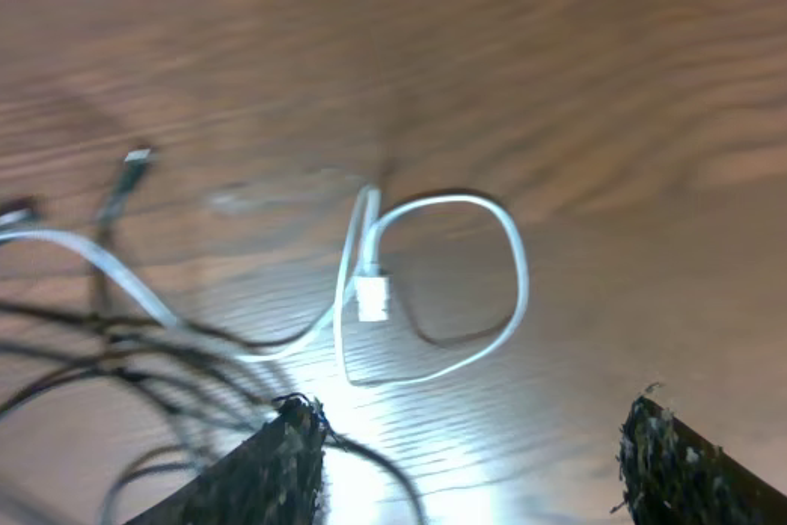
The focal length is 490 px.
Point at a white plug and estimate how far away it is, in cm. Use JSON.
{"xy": [370, 284], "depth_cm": 28.1}
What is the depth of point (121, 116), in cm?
24.9
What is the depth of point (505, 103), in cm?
26.3
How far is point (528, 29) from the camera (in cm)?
25.5
